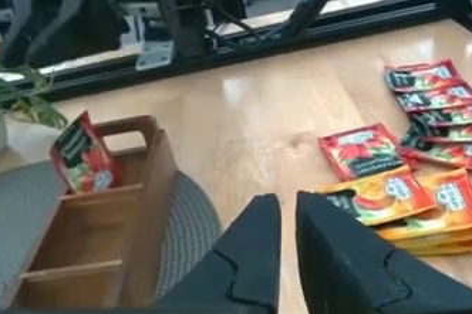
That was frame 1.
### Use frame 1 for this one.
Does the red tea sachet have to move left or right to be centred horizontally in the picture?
right

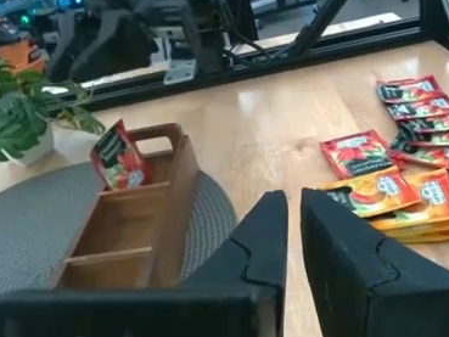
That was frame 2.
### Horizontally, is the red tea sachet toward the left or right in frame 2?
left

